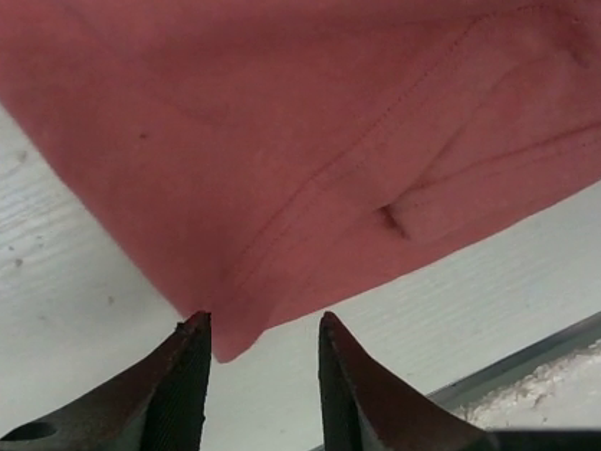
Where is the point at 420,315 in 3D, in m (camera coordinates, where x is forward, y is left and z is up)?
(0.223, -0.048, -0.036)

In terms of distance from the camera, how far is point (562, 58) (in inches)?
7.25

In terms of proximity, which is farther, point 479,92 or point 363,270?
point 363,270

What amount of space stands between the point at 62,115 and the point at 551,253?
0.610ft

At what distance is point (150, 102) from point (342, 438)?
0.114 meters

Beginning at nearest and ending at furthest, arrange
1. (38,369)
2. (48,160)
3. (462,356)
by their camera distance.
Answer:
(48,160), (38,369), (462,356)

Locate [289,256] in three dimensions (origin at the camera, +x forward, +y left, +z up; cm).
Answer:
(19.1, 0.4, -1.1)

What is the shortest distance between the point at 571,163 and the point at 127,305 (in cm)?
16.6

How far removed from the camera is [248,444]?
0.228 metres

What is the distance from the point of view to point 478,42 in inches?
6.92

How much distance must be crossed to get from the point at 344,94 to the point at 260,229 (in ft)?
0.167

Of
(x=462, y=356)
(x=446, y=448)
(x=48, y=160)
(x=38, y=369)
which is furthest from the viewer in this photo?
(x=462, y=356)

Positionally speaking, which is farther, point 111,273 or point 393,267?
point 393,267

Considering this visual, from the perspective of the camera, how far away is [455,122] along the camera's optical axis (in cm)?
18.3

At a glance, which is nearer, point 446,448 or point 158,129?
point 446,448

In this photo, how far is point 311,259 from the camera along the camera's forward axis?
0.639 feet

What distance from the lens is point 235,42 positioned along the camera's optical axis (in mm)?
160

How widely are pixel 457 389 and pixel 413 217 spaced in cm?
9.8

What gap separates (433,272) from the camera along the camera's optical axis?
0.216m

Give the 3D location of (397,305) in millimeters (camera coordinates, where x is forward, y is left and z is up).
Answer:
(218, -38, -31)

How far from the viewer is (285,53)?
6.59 inches

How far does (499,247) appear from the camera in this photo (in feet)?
0.718

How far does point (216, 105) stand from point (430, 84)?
6.7 centimetres
